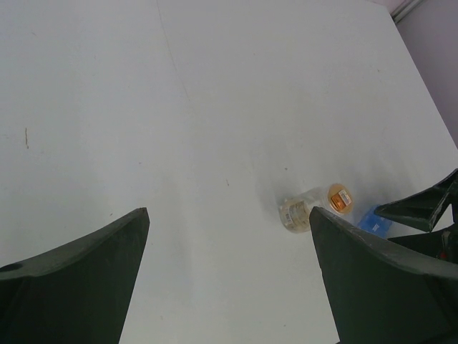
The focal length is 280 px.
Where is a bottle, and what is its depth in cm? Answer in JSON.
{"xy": [334, 197], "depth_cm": 32.7}
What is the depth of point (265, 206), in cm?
39.4
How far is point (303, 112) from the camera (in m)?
0.492
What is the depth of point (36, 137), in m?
0.306
